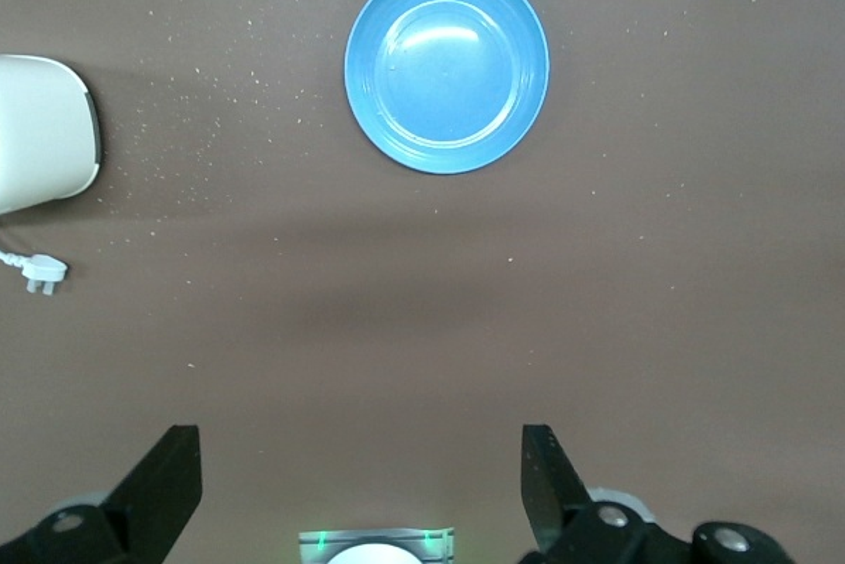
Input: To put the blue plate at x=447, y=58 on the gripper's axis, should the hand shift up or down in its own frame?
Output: It's up in the gripper's frame.
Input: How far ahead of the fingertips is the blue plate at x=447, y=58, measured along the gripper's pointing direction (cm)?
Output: Around 39.9 centimeters to go.
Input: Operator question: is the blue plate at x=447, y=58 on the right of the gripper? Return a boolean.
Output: True
